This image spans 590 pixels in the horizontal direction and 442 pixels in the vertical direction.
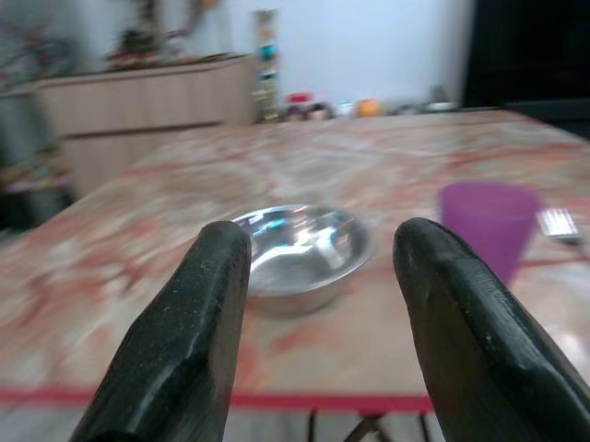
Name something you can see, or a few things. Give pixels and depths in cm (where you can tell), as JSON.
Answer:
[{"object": "cup", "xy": [488, 226]}, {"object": "bowl", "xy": [300, 244], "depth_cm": 36.1}]

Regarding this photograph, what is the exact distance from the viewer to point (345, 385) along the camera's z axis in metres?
0.242

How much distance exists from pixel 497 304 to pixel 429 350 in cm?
2.4

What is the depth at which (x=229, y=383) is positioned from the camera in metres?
0.073

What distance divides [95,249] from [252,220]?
0.698 feet

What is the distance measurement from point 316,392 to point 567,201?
1.335ft

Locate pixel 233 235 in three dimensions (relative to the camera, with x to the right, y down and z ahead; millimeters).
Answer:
(-16, 4, 91)

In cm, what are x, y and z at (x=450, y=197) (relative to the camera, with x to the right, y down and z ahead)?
(12.2, -1.9, 29.9)

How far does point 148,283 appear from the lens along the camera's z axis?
14.34 inches

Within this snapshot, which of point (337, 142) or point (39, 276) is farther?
point (337, 142)

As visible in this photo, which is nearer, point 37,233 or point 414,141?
point 37,233

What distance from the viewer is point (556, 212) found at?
1.412 feet

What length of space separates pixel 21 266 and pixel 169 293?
1.494ft

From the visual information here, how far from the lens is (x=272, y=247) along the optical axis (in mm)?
363

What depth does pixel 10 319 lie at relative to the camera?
0.330m

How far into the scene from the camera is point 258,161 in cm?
73.1

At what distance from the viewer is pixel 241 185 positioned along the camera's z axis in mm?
602
